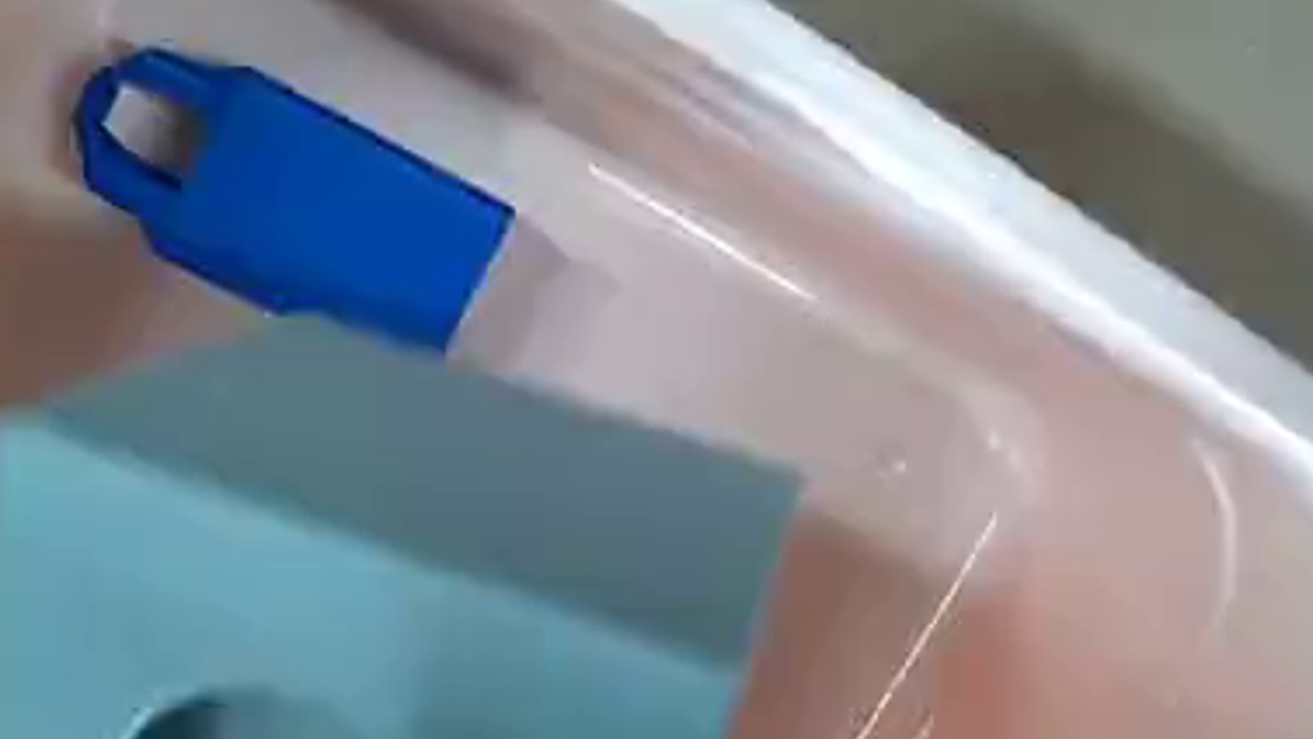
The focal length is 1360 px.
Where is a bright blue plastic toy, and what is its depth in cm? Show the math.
Pixel: (287, 207)
Opposite edges: (82, 95), (472, 304)
Size in the image = √((472 − 82)² + (304 − 95)²) = 442 px
Actual size ≈ 10.2 cm
Distance = focal length × actual size ÷ size in the image = 1360 × 10.2 ÷ 442 = 31.4 cm
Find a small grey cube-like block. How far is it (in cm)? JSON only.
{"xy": [356, 709], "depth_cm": 14.9}
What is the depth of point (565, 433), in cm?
22.2
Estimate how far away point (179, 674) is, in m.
0.15
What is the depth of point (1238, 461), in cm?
26.8
